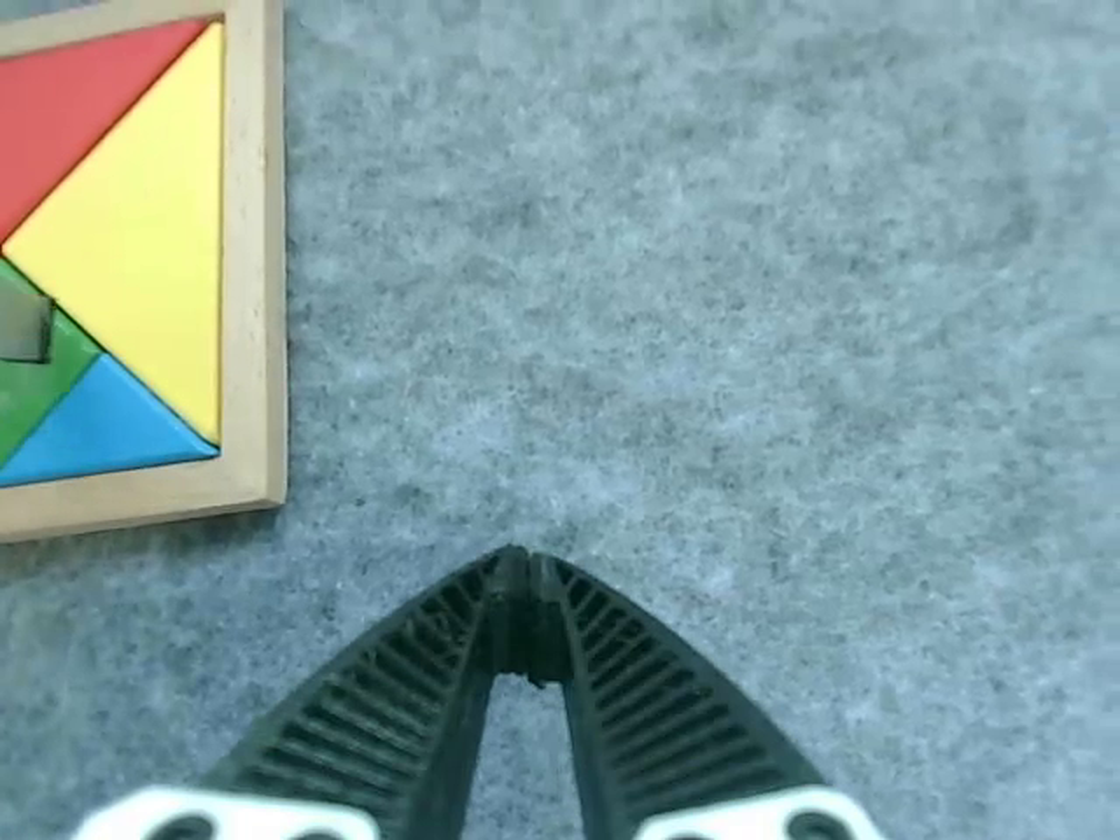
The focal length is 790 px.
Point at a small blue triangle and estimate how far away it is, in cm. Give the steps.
Location: (105, 429)
Edge pixels: (94, 360), (109, 471)
Span in the image = √((109 - 94)² + (471 - 360)²) = 112 px
Physical span ≈ 2.3 cm
Depth = focal length · physical span / span in the image = 790 · 2.3 / 112 = 16.2 cm
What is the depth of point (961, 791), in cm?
12.7
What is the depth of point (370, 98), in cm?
17.3
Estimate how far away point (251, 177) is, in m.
0.162
